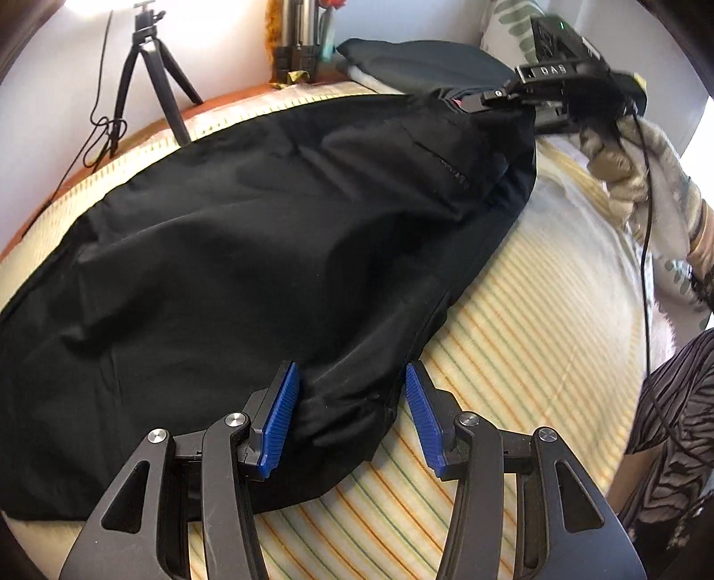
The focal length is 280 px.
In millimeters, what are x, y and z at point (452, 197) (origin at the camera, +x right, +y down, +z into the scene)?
(65, -63, 157)

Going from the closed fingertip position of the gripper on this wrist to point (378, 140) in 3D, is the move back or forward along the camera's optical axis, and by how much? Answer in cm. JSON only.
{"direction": "forward", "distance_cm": 2.6}

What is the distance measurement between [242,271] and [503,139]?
0.197 metres

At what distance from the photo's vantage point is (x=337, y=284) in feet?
0.406

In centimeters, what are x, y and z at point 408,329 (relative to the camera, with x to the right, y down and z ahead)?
(2.6, 1.4, 12.0)

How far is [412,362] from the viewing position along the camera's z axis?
4.34 inches

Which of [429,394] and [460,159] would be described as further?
[460,159]

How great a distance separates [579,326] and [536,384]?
0.069 meters

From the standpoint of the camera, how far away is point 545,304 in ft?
0.498

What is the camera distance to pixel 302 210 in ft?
0.439

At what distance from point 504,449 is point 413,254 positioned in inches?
4.41

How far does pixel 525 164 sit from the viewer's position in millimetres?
181

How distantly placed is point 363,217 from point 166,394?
0.424ft

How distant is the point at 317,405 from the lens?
0.101 meters

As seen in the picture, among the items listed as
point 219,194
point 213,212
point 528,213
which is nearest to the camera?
point 213,212

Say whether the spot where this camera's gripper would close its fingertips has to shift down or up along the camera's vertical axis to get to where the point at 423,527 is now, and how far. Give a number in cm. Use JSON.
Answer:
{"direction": "down", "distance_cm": 7.3}

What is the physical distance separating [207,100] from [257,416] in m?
0.415

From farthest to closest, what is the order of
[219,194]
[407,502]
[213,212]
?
[219,194]
[213,212]
[407,502]

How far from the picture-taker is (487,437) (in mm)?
62

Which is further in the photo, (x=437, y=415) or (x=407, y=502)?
(x=407, y=502)

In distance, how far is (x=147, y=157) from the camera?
0.199 meters

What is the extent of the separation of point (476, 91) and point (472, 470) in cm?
30.8

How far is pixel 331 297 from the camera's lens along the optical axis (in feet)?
0.400

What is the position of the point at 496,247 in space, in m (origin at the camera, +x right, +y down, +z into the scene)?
(0.098, -0.034, 0.165)

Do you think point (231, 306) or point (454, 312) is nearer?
point (231, 306)

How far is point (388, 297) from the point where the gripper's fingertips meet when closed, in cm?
3.9

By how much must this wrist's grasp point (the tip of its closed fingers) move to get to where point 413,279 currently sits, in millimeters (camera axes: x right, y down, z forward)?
(33, -44, 10)
